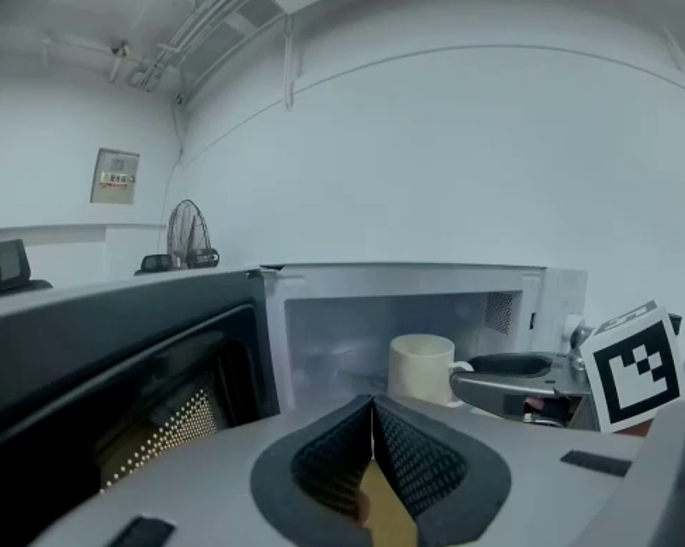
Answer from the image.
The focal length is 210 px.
What's the distance to the cup near column 421, row 366 from the camera position?
203 millimeters.
Can you tell if the spot at pixel column 353, row 249 is more than 620 millimeters away from the camera?
Yes.
I want the one farther from the camera, the spot at pixel column 248, row 284 or the spot at pixel column 381, row 263.
The spot at pixel column 381, row 263.
Between the cup near column 421, row 366 and the spot at pixel column 315, row 110, how far is it?
1445 millimeters.
How far is the spot at pixel column 224, row 387 from me, looking through this camera?
117 millimeters.
